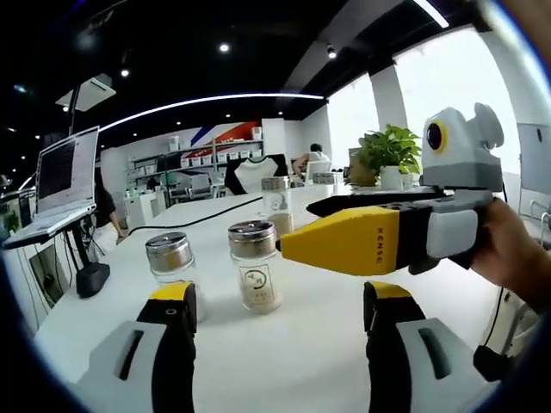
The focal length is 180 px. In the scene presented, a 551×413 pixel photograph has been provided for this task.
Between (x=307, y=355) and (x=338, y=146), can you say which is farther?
(x=338, y=146)

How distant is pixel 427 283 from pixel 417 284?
1.6 centimetres

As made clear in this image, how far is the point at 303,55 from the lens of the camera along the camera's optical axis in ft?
7.06

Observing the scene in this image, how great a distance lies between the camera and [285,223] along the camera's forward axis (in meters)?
0.35

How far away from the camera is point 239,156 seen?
4.79 m

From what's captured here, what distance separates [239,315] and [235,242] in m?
0.08

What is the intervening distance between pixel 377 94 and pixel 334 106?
1480 mm

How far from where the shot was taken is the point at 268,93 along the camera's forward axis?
3.32m

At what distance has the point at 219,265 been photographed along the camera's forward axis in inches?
10.49

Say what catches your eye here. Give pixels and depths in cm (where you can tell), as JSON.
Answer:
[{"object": "laptop", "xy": [63, 176]}, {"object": "white tabletop", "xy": [327, 345], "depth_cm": 11.2}, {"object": "seasoning bottle", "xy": [256, 264], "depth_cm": 14.8}, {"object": "potted plant", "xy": [391, 155], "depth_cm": 77.6}]

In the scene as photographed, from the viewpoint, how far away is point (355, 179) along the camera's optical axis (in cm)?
107.9

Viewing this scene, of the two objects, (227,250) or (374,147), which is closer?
(227,250)

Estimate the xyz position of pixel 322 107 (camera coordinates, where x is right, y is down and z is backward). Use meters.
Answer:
(1.058, -2.556, -4.135)

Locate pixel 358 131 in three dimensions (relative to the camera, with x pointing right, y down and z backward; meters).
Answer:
(1.517, -1.465, -3.135)

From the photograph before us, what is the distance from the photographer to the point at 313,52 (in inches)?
80.14

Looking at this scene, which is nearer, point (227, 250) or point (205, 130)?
point (227, 250)

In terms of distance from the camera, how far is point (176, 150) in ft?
13.94

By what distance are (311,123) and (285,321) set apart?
5420mm
